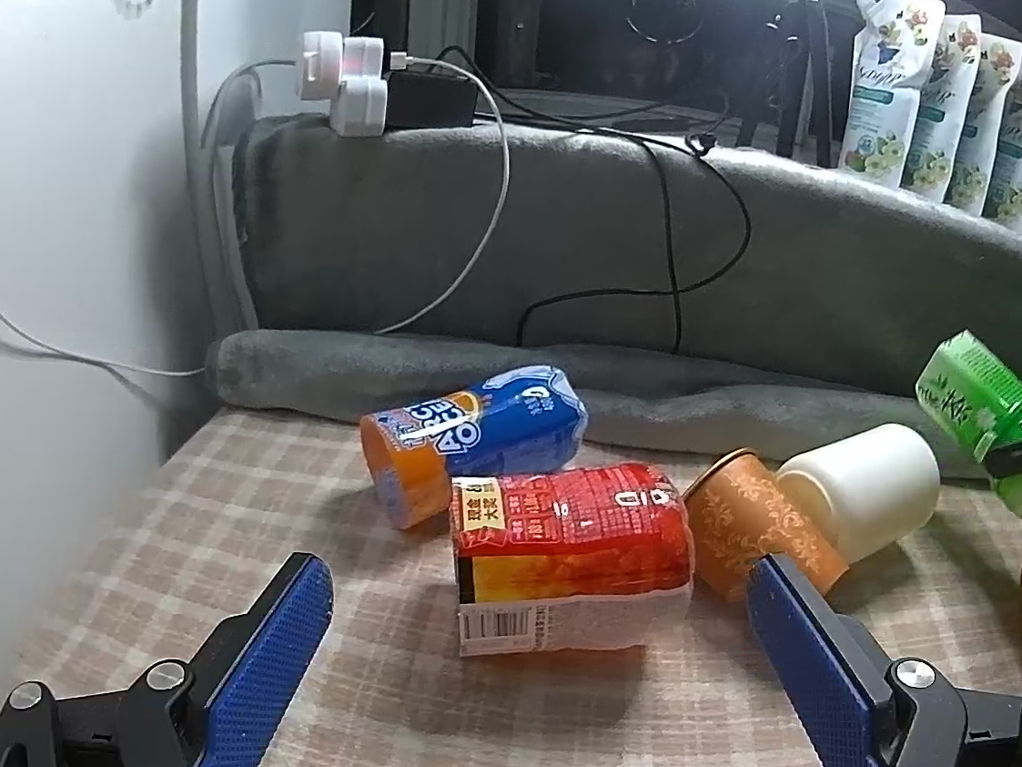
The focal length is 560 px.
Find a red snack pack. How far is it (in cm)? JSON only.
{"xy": [583, 556], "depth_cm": 20.6}
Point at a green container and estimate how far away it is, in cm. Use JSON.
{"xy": [967, 392], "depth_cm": 26.6}
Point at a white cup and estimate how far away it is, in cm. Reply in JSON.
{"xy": [866, 490], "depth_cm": 26.1}
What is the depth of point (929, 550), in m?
0.304
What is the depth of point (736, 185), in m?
0.331
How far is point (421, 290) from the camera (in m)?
0.396
